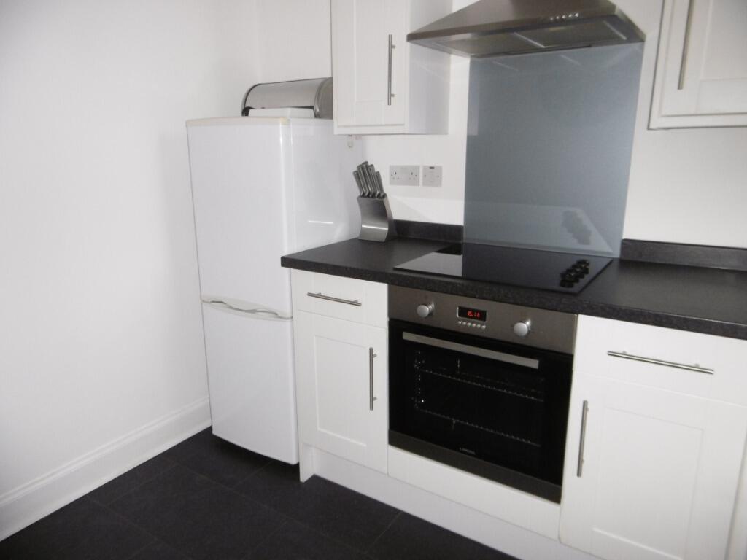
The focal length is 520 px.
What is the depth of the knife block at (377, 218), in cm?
224.2
